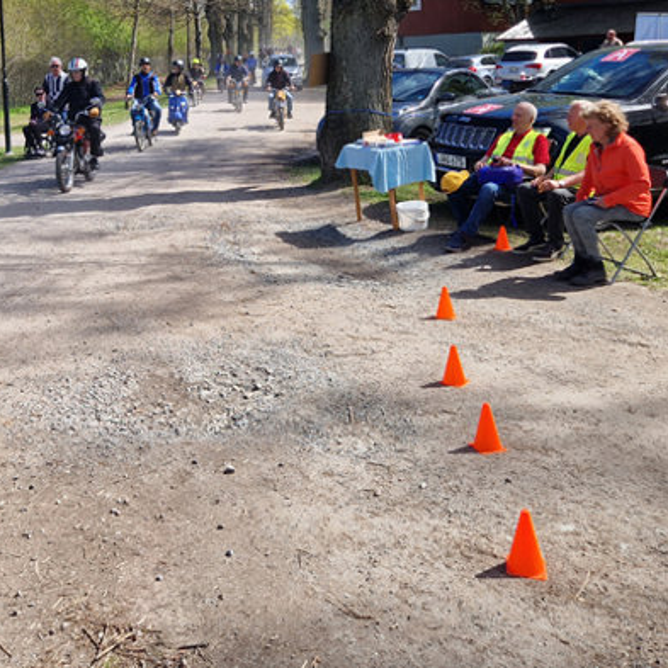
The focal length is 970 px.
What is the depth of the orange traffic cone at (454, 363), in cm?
594.1
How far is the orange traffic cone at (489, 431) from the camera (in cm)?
498.8
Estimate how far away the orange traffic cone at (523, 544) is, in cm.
381.6
